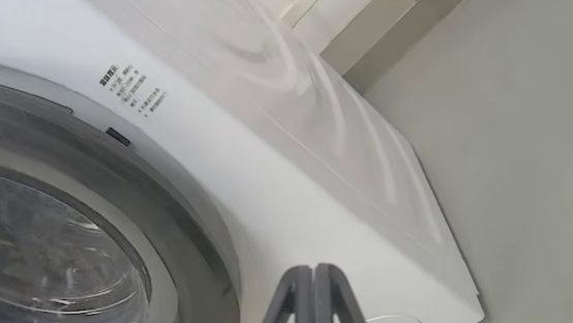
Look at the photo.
The camera is separated from the spot at (185, 232) by 40.3 cm.
The segment joining the spot at (107, 250) and the spot at (446, 269) has a length of 34.4 cm.
Seen from the camera, the spot at (446, 269) lies at a depth of 53.3 cm.
Depth comparison of the spot at (136, 207) and the spot at (107, 250): the farther is the spot at (107, 250).
The spot at (136, 207) lies at a distance from the spot at (429, 216) of about 36.9 cm.
From the viewpoint of this photo, the spot at (429, 216) is 61.7 cm away.
In this image, the depth of the spot at (247, 151) is roughly 41.7 cm.
